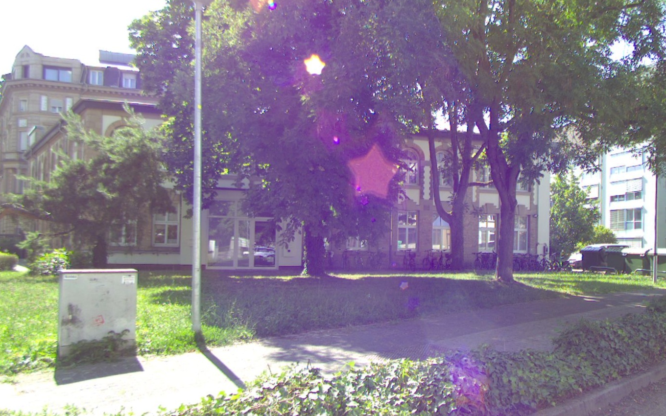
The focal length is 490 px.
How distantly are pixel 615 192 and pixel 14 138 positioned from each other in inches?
2449

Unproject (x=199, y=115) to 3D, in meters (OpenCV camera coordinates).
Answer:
(-1.81, -1.22, 6.99)

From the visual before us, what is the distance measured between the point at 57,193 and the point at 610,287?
18500mm

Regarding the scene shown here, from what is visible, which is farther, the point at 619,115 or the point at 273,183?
the point at 273,183

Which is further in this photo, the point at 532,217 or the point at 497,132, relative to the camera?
the point at 532,217

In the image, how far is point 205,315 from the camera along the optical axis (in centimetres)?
745

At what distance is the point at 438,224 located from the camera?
90.6 ft

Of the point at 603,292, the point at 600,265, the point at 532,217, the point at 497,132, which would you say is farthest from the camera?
the point at 532,217

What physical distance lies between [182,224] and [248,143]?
1195 centimetres

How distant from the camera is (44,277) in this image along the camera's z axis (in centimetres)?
1749

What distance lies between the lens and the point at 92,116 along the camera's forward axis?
24.8 metres

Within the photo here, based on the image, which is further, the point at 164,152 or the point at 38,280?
the point at 164,152

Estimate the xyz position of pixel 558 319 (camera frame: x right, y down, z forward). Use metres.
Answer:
(3.95, 1.89, 8.12)

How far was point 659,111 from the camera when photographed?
24.2 feet

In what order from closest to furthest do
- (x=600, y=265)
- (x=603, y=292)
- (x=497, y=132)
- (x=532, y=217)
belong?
1. (x=497, y=132)
2. (x=603, y=292)
3. (x=600, y=265)
4. (x=532, y=217)

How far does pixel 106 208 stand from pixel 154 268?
17.0 feet

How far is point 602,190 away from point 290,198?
171 ft

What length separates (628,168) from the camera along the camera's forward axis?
50.5 metres

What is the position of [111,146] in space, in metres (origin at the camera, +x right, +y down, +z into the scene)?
(-7.87, -2.09, 18.45)

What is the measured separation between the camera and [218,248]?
25376mm

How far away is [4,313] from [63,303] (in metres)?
3.17

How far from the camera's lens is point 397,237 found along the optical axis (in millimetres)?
26978

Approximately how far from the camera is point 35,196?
17.8 metres
